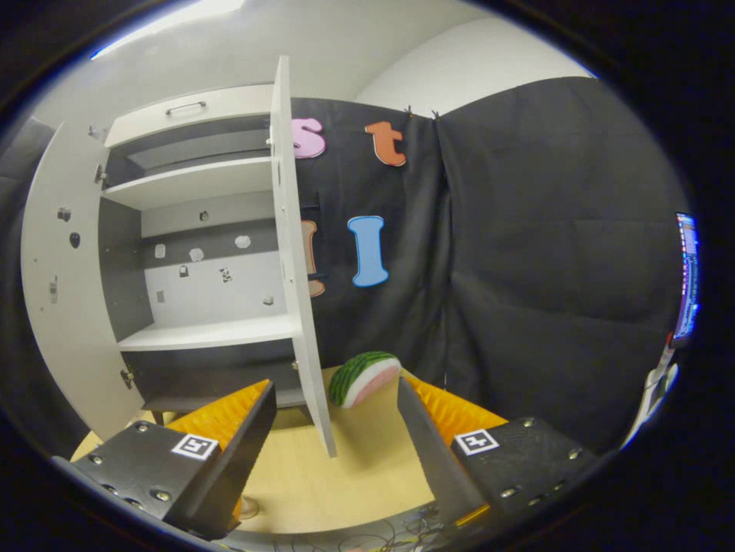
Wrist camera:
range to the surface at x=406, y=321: 111.0 centimetres
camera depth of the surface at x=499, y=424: 8.4 centimetres
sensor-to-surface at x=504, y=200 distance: 88.4 centimetres
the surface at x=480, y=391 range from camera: 106.6 centimetres
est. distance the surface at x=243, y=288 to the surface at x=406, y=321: 72.8 centimetres
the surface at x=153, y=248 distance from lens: 57.4 centimetres
